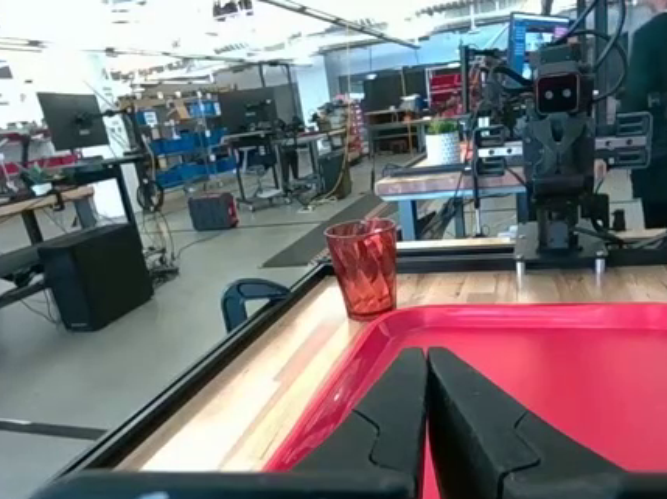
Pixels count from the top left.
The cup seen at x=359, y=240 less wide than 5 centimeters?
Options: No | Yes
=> No
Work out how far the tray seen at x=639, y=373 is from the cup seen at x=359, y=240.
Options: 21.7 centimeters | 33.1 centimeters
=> 33.1 centimeters
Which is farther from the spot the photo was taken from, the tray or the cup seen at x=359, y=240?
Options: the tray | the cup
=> the cup
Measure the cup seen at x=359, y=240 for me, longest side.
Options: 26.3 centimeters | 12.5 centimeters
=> 12.5 centimeters
